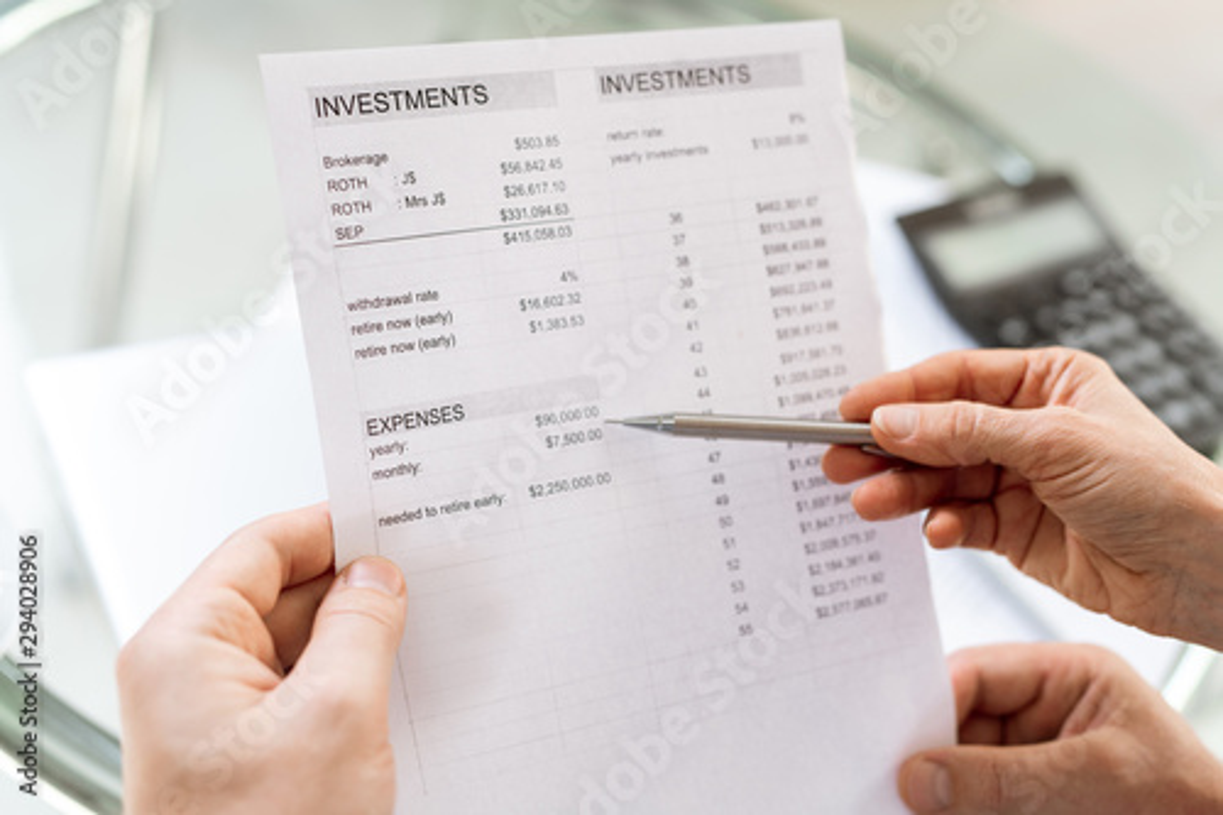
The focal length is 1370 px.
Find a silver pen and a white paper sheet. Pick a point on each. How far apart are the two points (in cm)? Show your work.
Silver pen: at (757, 429), depth ≈ 48.3 cm
White paper sheet: at (566, 331), depth ≈ 47.8 cm
Difference across the image ≈ 7.5 cm
Depth difference = 48.3 - 47.8 = 0.5 cm
Straight-line distance = sqrt(difference across the image^2 + depth difference^2) = sqrt(7.5^2 + 0.5^2) = 7.5 cm
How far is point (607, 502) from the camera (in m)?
0.479
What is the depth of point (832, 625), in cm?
50.7
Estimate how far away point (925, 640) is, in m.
0.520
